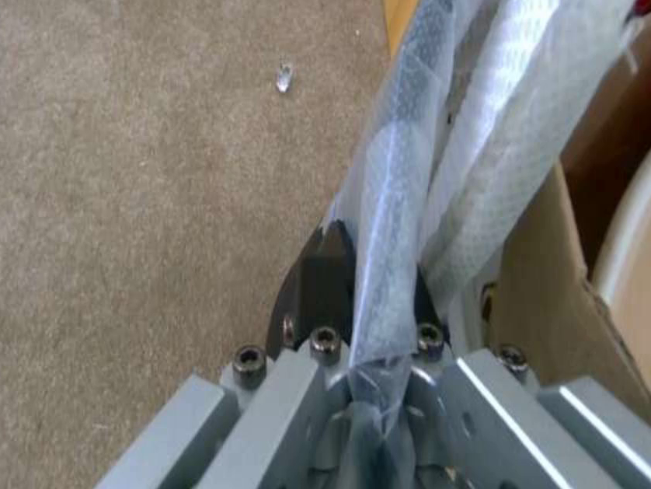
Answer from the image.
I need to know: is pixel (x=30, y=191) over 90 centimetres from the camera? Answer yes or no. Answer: no
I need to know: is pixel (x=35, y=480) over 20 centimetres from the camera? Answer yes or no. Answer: yes
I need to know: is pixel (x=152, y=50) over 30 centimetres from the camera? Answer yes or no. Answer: yes
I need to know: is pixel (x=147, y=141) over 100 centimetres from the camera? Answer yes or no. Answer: no
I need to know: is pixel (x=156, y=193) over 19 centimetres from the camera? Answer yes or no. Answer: yes
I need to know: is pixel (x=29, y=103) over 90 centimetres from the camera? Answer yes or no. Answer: no
